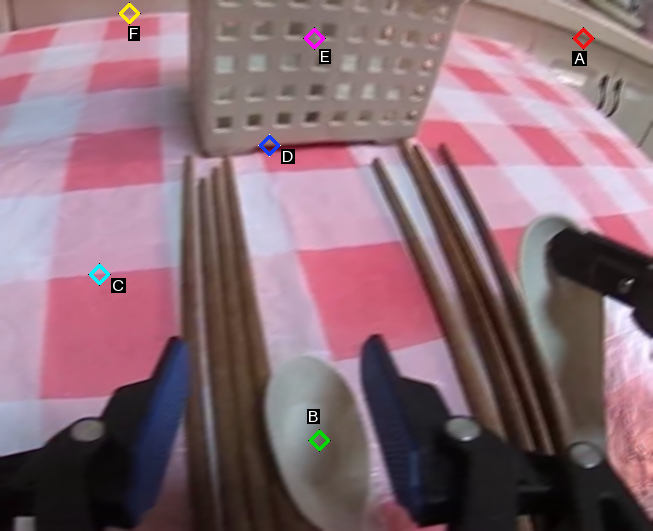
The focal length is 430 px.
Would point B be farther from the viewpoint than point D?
Nope.
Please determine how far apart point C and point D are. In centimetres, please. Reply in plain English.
My estimate is 12.3 cm.
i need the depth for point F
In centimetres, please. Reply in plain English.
Its depth is about 37.7 cm.
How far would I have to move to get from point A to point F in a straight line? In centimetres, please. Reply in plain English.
Somewhere around 73.1 cm.
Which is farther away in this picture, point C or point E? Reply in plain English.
Point E.
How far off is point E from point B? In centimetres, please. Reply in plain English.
I'd say 18.3 cm.
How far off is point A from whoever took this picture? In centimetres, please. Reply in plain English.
Its depth is about 60.3 cm.
